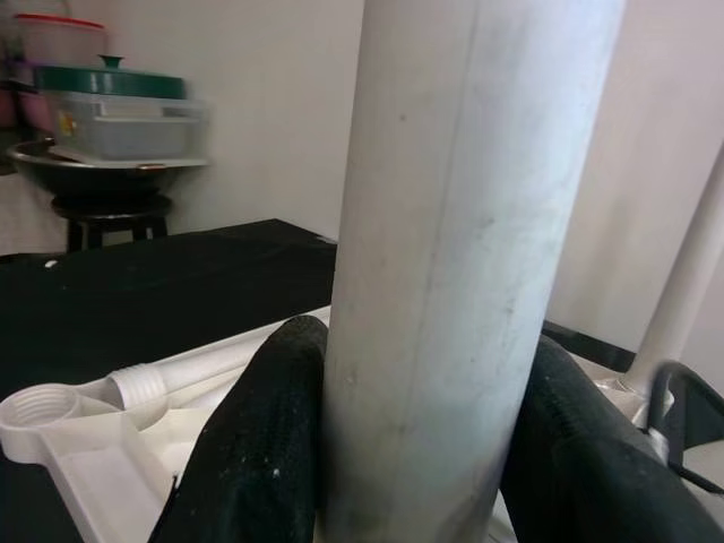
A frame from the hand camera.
Q: Is the spot at pixel <225, 364> more distant from the camera than 50 cm? Return JSON.
A: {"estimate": false}
Q: distance the open threaded socket seen at <40, 407> and the leg seen at <463, 248>
Give it in cm. Return JSON.
A: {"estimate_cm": 37}
Q: Q: distance between the spot at pixel <570, 16> and the spot at pixel <225, 364>? Give it in cm. Return JSON.
A: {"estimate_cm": 39}
Q: How far away from the viewer does the leg seen at <463, 248> sit? Give it in cm. Return JSON.
A: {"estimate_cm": 6}
Q: Measure the straight-line distance from the spot at pixel <424, 28> to the spot at pixel <613, 304>. Give it in cm. Return JSON.
A: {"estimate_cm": 70}
